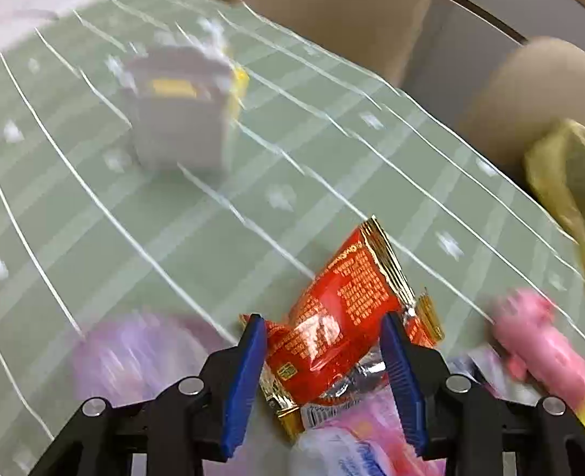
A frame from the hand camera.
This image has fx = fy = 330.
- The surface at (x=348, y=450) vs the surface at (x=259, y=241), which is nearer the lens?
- That would be the surface at (x=348, y=450).
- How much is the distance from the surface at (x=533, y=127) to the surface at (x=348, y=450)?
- About 38.6 centimeters apart.
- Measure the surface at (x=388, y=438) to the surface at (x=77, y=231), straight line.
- The distance is about 18.2 centimeters.
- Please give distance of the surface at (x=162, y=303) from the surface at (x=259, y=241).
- It comes to 5.7 centimeters.
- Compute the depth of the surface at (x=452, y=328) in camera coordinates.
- Maybe 16.2 centimeters.
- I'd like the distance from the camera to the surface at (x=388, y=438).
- 11.9 centimeters, roughly.
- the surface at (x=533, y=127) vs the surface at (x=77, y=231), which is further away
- The surface at (x=533, y=127) is further.
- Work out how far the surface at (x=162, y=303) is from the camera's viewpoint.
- The depth is 14.4 centimeters.
